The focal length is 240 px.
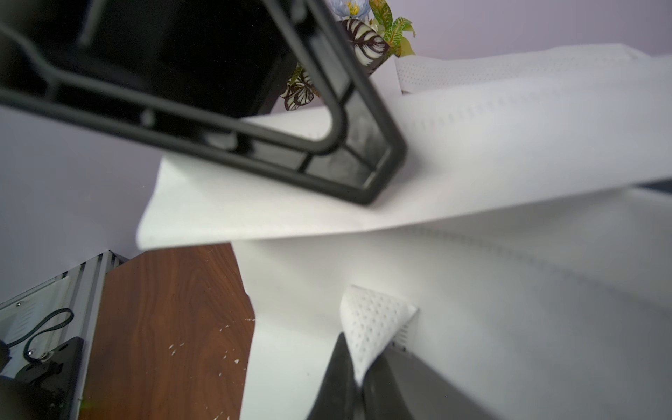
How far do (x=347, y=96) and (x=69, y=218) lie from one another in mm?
661

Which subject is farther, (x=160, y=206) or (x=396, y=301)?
(x=396, y=301)

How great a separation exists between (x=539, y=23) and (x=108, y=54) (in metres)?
0.508

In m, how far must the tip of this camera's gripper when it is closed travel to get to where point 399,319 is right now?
0.028

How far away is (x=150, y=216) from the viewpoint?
0.063 m

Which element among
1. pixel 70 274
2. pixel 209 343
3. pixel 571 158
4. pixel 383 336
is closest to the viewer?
pixel 571 158

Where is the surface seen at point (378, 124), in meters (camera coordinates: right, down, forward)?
(0.008, -0.019, 0.054)

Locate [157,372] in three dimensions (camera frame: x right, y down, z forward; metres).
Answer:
(-0.238, 0.190, 0.297)

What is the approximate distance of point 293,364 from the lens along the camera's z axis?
0.104 m

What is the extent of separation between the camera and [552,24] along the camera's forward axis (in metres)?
0.341

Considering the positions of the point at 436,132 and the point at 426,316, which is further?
the point at 426,316

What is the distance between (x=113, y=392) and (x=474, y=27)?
0.735 metres

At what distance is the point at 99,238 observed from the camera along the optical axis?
0.487 m

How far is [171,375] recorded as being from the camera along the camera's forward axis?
291 mm

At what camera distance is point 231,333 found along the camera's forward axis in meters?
0.318

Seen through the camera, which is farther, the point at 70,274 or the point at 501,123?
the point at 70,274

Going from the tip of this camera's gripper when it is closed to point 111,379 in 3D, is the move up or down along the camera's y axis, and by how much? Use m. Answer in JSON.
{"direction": "down", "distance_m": 0.152}

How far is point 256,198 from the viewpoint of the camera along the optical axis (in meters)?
0.063

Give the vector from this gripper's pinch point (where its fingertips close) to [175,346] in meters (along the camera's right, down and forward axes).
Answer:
(-0.231, 0.120, 0.223)

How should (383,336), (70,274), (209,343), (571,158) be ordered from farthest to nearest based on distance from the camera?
(70,274) → (209,343) → (383,336) → (571,158)

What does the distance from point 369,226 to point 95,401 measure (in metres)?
0.441

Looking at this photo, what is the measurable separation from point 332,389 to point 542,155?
7.5 cm

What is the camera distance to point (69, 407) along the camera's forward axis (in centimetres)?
29.0

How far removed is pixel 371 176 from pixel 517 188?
0.032m

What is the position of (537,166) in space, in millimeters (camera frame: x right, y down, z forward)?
(44, -10, 54)

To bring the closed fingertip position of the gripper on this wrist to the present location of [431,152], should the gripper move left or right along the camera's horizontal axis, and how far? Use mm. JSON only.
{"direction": "right", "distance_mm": 21}

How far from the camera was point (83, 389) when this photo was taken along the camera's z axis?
30.2 cm
